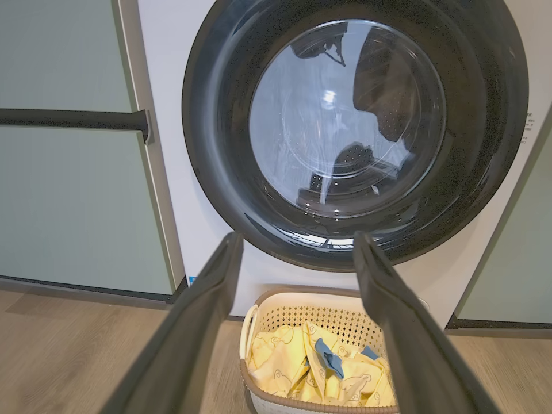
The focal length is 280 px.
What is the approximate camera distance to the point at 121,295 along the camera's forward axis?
0.798 metres

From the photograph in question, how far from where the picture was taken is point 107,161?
1.677ft

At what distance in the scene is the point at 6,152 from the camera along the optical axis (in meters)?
0.531

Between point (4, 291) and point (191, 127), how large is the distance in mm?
838

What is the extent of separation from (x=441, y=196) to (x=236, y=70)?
0.357m

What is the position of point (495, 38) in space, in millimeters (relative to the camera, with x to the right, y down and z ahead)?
(261, -201, 303)

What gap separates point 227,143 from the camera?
17.41 inches

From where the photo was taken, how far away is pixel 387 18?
0.333 metres

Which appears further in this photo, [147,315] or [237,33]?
[147,315]

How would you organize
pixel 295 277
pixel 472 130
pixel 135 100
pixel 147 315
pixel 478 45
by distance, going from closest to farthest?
pixel 478 45 → pixel 472 130 → pixel 135 100 → pixel 295 277 → pixel 147 315

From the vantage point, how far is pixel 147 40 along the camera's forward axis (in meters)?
0.396

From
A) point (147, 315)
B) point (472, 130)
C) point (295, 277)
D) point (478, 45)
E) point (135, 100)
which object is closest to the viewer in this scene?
point (478, 45)

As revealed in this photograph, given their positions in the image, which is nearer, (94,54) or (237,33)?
(237,33)

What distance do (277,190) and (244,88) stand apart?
6.76 inches

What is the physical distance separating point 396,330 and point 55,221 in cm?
72.1

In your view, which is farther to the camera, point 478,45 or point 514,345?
point 514,345

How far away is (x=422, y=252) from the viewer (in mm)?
458

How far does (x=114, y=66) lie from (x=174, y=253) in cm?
36.7

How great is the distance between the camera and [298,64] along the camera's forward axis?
15.52 inches

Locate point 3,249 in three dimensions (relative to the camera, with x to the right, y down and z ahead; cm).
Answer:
(-62.6, 9.7, 67.3)

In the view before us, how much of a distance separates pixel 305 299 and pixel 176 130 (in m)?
0.415

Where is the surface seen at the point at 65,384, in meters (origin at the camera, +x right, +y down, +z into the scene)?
(-0.433, 0.366, 0.599)

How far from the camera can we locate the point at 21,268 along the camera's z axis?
0.702 m
